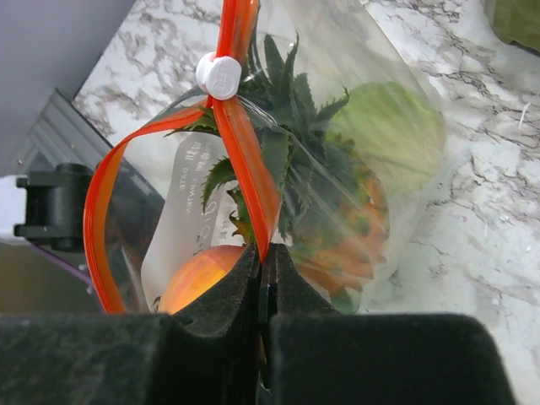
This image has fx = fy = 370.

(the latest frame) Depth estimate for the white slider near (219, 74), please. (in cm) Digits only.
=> 13.1
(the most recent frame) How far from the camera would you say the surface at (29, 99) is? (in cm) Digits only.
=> 58.2
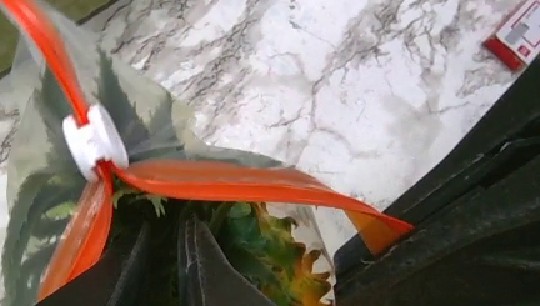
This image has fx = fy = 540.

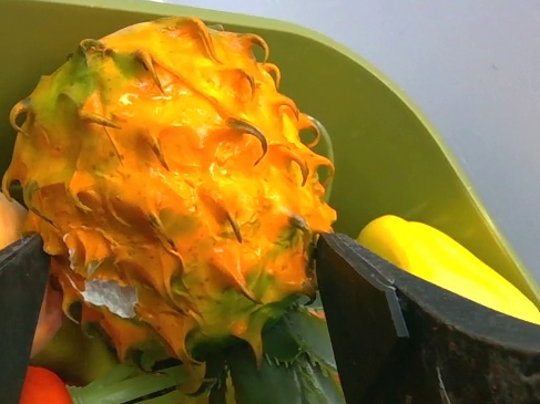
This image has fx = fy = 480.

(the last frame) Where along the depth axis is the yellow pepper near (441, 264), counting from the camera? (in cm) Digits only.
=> 20.1
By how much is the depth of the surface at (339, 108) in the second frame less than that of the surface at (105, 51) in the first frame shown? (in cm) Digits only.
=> 13.3
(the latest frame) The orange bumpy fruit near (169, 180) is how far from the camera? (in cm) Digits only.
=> 11.5
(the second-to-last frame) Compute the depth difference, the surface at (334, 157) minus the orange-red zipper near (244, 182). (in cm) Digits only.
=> 30.0
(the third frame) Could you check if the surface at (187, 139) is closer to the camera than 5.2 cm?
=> No
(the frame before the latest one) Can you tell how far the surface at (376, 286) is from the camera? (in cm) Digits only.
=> 12.9
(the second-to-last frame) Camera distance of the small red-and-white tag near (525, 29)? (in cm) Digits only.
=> 49.9
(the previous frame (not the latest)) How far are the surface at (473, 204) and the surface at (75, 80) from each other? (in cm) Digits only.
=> 9.2
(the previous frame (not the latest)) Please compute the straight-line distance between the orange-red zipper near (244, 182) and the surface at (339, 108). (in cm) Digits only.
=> 32.5
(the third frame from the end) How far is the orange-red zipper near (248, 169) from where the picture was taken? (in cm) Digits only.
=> 13.0
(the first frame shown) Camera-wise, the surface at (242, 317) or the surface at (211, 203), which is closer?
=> surface at (242, 317)
